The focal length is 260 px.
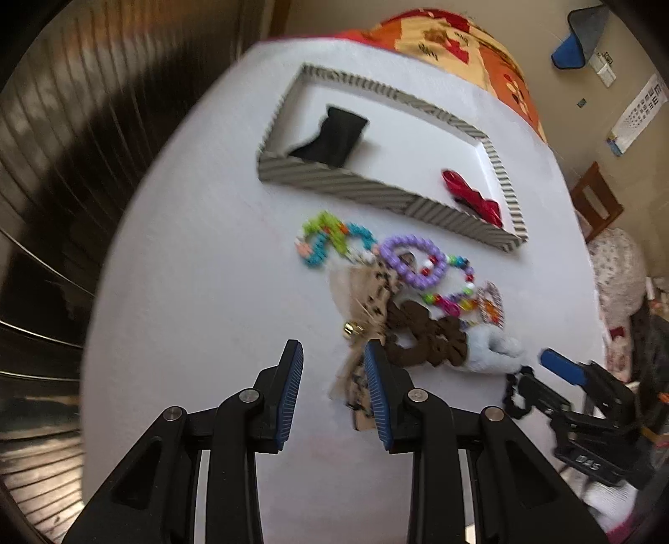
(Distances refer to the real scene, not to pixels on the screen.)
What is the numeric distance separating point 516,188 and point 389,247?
354 mm

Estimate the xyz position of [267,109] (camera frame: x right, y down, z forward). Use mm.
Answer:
(-83, -212, 259)

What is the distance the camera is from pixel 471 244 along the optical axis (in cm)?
26.9

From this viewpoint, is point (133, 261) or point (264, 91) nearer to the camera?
point (133, 261)

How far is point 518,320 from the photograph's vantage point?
0.257 m

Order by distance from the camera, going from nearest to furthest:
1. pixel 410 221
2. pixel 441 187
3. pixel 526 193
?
1. pixel 410 221
2. pixel 441 187
3. pixel 526 193

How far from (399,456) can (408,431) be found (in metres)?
0.149

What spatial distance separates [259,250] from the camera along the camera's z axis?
0.199m

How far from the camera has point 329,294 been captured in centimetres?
20.2

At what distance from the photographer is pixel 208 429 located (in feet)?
0.213

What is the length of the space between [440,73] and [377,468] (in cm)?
61.2

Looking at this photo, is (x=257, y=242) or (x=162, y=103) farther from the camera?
(x=162, y=103)

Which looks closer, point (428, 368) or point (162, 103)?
point (428, 368)

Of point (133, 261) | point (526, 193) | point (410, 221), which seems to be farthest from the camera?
point (526, 193)

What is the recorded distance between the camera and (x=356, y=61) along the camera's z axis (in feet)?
1.053

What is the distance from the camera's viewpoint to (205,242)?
188 millimetres

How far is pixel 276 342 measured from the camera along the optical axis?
179mm

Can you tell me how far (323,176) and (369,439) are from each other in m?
0.221

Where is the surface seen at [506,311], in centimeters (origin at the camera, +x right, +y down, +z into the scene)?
(20.4, 3.7, 25.4)

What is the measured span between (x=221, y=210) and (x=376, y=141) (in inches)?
8.11

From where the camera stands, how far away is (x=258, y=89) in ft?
0.884

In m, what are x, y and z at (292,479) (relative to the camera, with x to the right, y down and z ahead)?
(-0.031, 0.146, 0.146)

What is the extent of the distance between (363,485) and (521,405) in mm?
203
